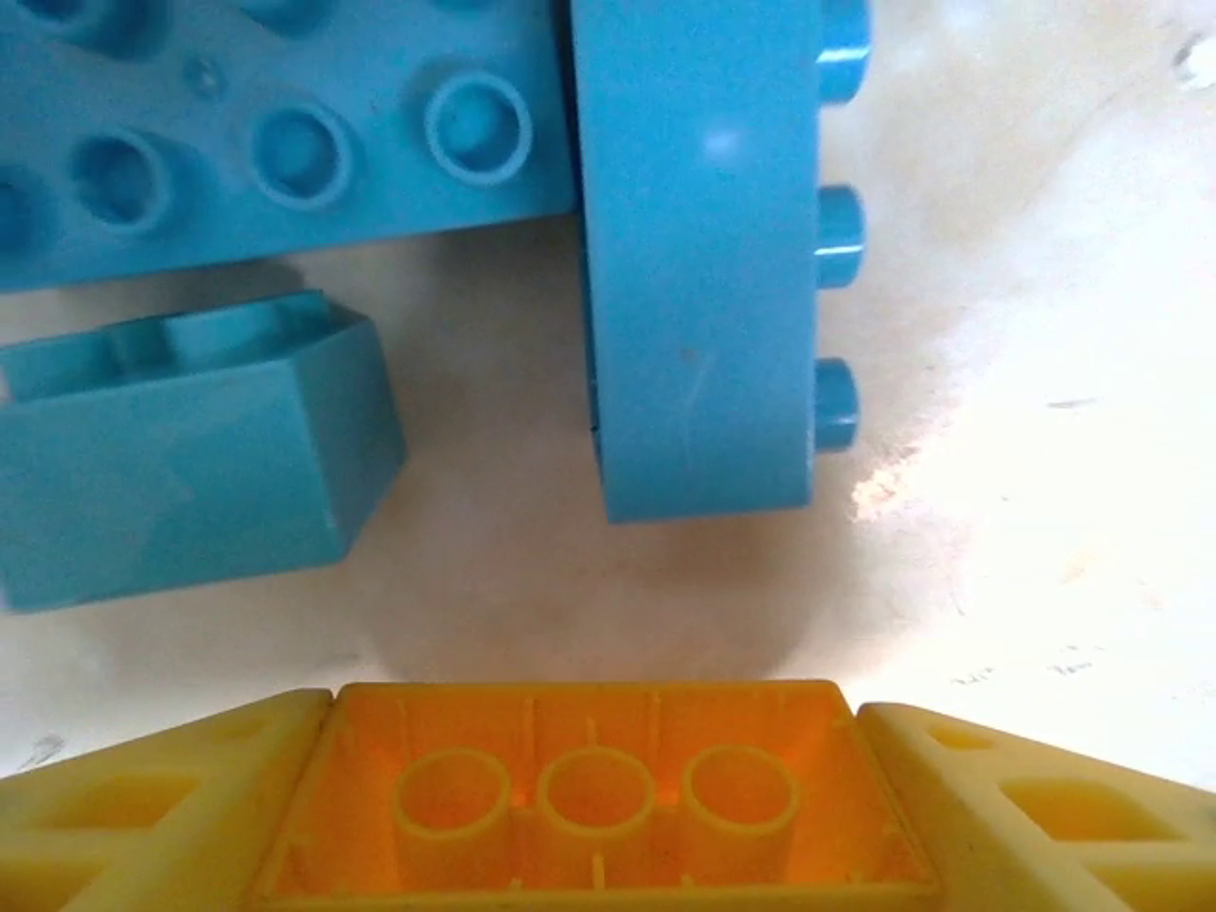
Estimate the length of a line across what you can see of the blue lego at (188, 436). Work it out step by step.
Actual span: about 2.4 cm
Endpoints: (169, 318), (213, 581)
Span in pixels = sqrt((213 - 169)^2 + (581 - 318)^2) = 267 px
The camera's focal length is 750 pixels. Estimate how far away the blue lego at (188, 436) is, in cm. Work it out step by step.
Depth = focal length * actual span / span in pixels = 750 * 2.4 / 267 = 6.7 cm
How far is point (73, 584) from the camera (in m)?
0.067
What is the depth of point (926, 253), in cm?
9.3
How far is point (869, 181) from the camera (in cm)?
9.0
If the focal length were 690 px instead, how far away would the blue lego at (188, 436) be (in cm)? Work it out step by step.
Depth = focal length * actual span / span in pixels = 690 * 2.4 / 267 = 6.2 cm
